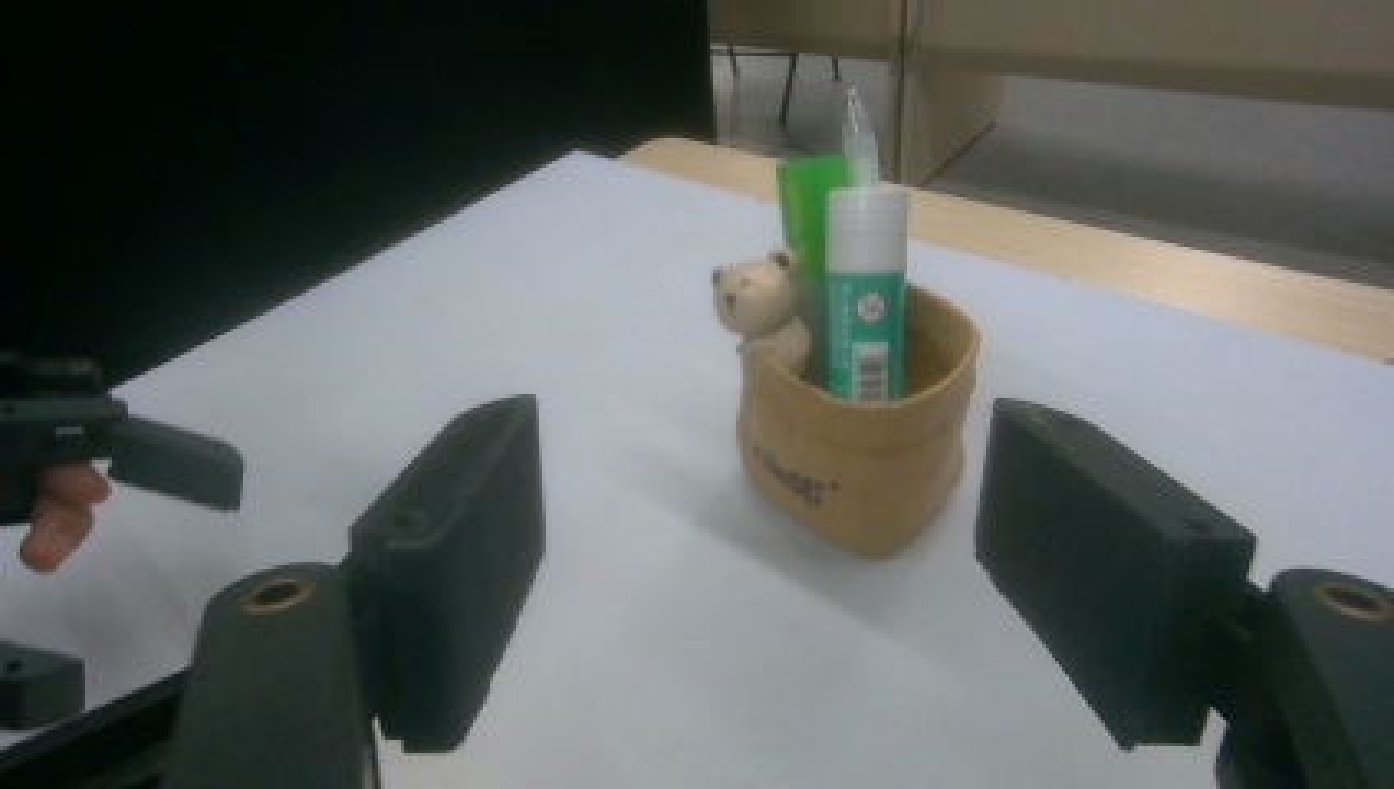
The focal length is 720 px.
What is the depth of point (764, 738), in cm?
22.0
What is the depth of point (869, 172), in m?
0.239
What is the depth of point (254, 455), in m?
0.351
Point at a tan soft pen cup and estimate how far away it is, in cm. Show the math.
Location: (853, 465)
Endpoints: (739, 403), (962, 429)
Size in the image = √((962 − 739)² + (429 − 403)²) = 225 px
Physical size ≈ 7.6 cm
Depth = focal length × physical size / size in the image = 720 × 7.6 / 225 = 24.3 cm
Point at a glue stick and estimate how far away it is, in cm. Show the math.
Location: (869, 212)
Endpoints: (830, 294), (902, 294)
Size in the image = 902 − 830 = 72 px
Physical size ≈ 2.3 cm
Depth = focal length × physical size / size in the image = 720 × 2.3 / 72 = 23.0 cm
